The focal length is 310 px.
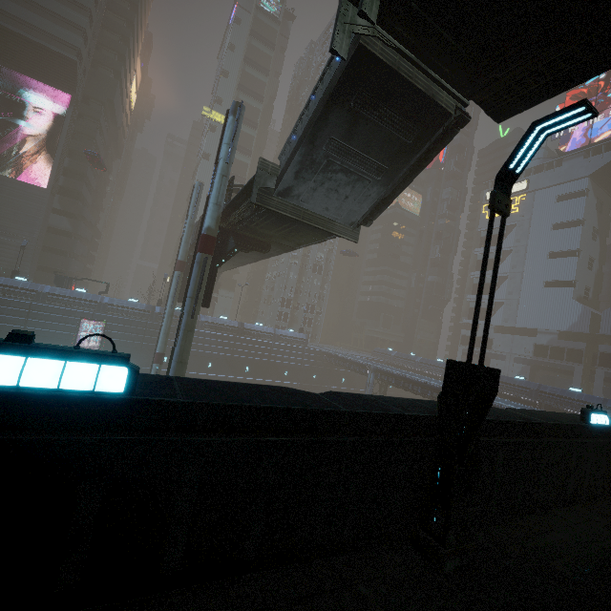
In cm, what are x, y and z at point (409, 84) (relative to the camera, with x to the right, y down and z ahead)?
(331, -705, 975)

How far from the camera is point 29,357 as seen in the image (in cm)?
282

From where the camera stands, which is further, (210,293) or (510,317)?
(510,317)

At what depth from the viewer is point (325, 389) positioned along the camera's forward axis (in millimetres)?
53375

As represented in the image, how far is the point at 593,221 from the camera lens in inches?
2373

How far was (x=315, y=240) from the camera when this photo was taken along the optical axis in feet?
56.9

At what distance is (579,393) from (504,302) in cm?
3793

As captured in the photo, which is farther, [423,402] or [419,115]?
[419,115]

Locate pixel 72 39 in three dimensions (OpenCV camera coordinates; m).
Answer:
(-32.19, -36.66, 42.12)

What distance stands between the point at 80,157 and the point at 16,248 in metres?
17.2

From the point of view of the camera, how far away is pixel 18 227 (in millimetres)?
42375

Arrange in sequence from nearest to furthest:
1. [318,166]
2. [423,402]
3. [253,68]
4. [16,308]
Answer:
[423,402] → [318,166] → [16,308] → [253,68]

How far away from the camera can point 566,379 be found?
5525 cm

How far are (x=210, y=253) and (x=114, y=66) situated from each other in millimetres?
54660

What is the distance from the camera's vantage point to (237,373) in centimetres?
4622

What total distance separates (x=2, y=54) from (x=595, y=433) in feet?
226

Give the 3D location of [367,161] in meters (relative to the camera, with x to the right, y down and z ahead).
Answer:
(2.40, -5.60, 11.91)

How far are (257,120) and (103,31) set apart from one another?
27344 mm

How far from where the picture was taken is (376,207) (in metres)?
14.1

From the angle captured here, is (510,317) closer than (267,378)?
No

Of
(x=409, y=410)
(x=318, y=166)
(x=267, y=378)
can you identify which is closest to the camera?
(x=409, y=410)

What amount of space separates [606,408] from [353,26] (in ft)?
137

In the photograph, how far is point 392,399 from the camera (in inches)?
244
